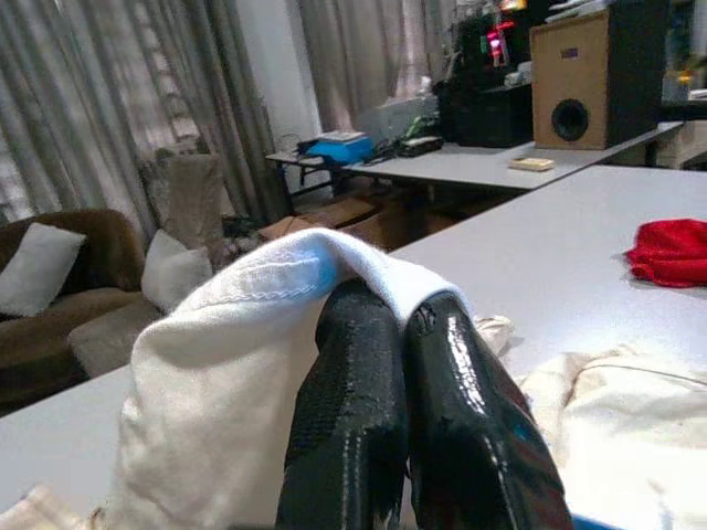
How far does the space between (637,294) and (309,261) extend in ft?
1.919

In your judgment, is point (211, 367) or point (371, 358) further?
point (211, 367)

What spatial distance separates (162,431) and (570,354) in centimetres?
39.1

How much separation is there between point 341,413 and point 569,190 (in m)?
0.995

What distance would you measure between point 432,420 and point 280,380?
58 millimetres

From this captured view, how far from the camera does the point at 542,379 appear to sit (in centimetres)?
39.0

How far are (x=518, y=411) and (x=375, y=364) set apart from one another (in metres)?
0.021

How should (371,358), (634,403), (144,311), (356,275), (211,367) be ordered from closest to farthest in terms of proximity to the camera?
(371,358) < (356,275) < (211,367) < (634,403) < (144,311)

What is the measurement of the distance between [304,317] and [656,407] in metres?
0.369

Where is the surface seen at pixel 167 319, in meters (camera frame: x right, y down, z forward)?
(-0.050, 0.014, 0.118)

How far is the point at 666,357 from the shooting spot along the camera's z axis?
17.66 inches

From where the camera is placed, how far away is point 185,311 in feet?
0.379

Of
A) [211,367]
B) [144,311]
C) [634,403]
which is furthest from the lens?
[144,311]

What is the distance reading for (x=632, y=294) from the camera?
21.91 inches

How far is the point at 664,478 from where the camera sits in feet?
1.030

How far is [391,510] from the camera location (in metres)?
0.062

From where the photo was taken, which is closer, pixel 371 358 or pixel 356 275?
pixel 371 358

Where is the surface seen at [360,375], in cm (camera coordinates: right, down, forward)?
(0.0, 1.6, 6.4)

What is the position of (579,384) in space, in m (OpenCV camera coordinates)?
(0.190, 0.102, 0.386)

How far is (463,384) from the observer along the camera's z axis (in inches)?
2.45

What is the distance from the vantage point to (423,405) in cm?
6.4

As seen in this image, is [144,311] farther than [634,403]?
Yes

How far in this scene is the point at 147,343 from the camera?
0.123m
